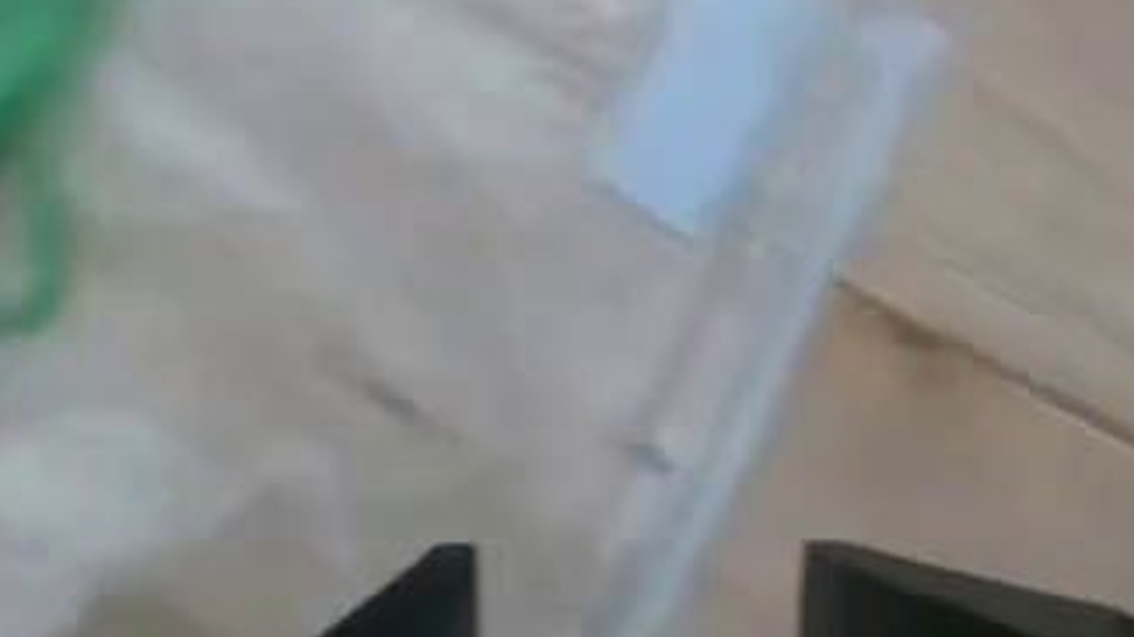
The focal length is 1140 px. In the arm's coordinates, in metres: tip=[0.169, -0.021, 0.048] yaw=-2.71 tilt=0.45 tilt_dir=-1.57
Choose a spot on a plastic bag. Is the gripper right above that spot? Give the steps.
Plastic bag: at (491, 110)
Spot straight below the gripper: (529, 538)
Error right in the picture ≈ -0.006 m
Error up in the picture ≈ 0.063 m
Picture right, in the arm's axes = (cos(yaw), sin(yaw)) = (cos(-2.71), sin(-2.71)) = (-0.908, -0.418)
Picture up, in the arm's axes = (-sin(yaw), cos(yaw)) = (0.418, -0.908)
Move = error right · picture right + error up · picture up = -0.006 · (-0.908, -0.418) + 0.063 · (0.418, -0.908) = (0.032, -0.055) m
Target = tip + move = (0.169, -0.021) + (0.032, -0.055) = (0.201, -0.076) m
Distance to move = √(0.032² + (-0.055)²) = 0.064 m
Lined up (within 0.02 m)? 0.064 ≥ 0.02, so no
